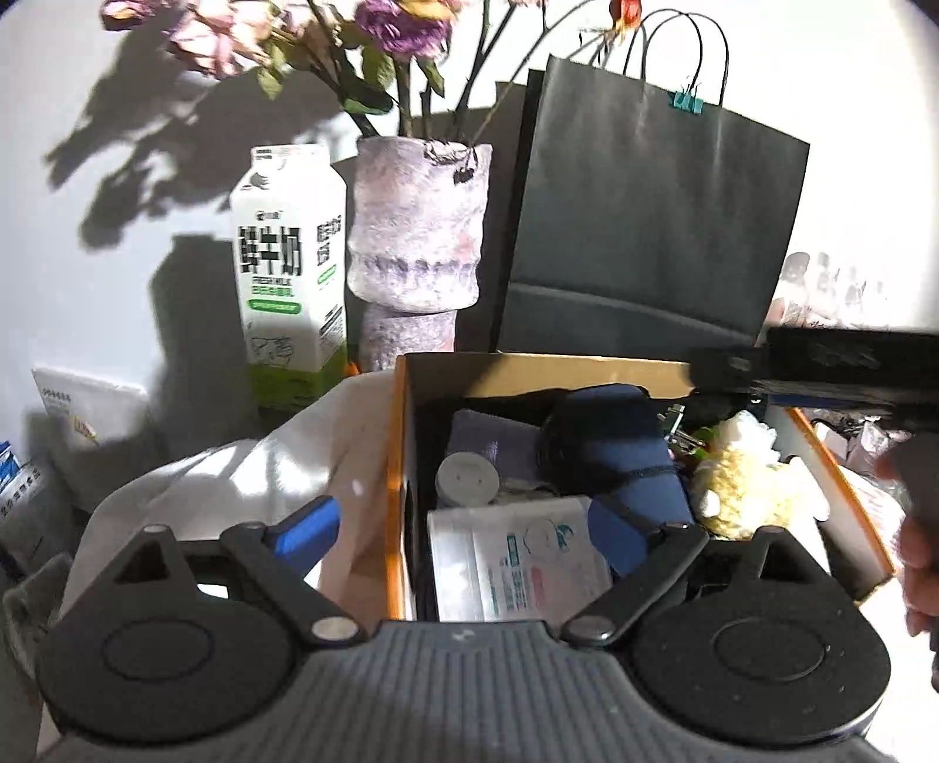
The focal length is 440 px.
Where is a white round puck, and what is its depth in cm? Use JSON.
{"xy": [468, 479], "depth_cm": 26.7}
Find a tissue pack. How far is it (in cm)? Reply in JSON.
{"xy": [522, 563], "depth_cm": 18.8}
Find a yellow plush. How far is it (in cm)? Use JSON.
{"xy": [742, 476], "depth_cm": 23.0}
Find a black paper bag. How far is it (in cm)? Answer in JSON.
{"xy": [652, 223], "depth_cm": 33.0}
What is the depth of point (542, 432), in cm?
28.8
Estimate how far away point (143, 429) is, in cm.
66.3
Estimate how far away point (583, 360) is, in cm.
30.7
